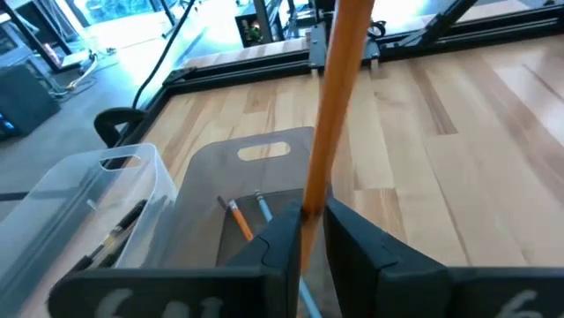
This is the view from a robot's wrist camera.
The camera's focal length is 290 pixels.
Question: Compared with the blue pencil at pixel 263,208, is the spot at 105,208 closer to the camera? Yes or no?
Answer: no

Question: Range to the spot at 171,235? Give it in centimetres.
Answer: 32.9 cm or so.

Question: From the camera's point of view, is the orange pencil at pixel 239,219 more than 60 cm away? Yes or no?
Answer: no

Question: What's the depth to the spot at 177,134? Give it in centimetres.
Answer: The depth is 49.0 cm.

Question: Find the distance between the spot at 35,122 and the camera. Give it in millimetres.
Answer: Looks like 2616 mm.

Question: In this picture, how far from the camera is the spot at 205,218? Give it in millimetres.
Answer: 328 mm, roughly.

